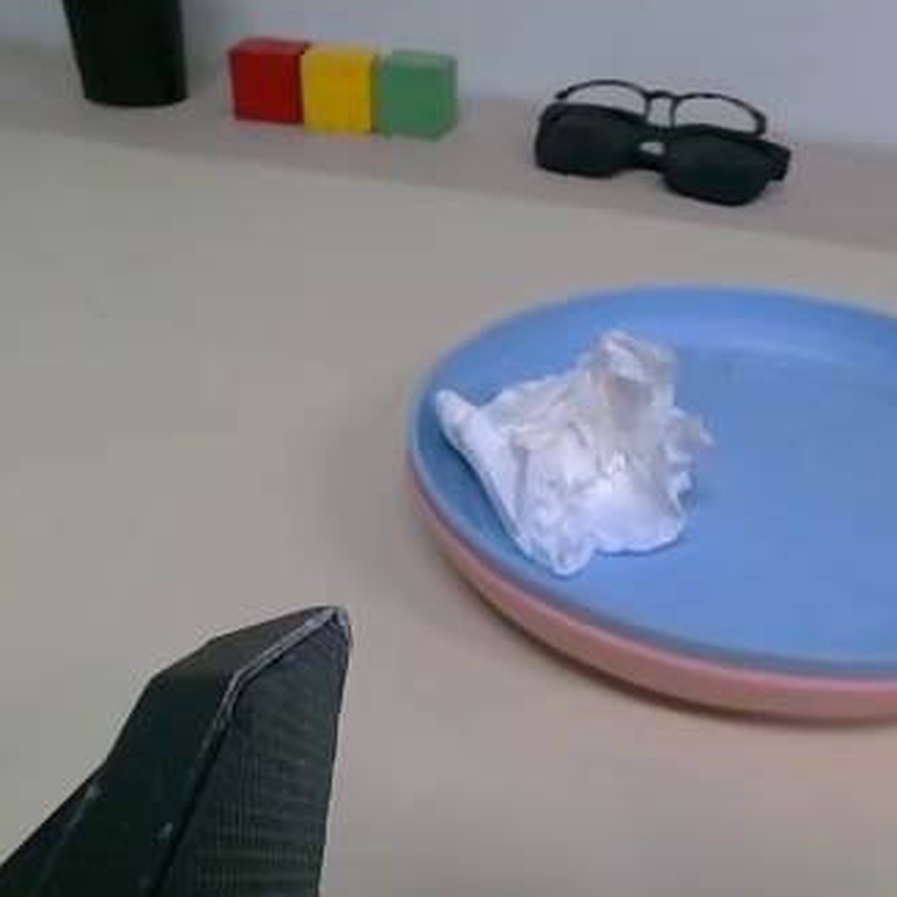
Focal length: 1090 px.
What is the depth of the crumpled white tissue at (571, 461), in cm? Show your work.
Actual size ≈ 6.3 cm
Opposite edges: (489, 491), (696, 418)
Size in pixels = √((696 − 489)² + (491 − 418)²) = 219 px
Distance from the camera = focal length × actual size ÷ size in pixels = 1090 × 6.3 ÷ 219 = 31.4 cm
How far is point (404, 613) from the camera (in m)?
0.27
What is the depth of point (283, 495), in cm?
31.4
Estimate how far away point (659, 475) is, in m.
0.29
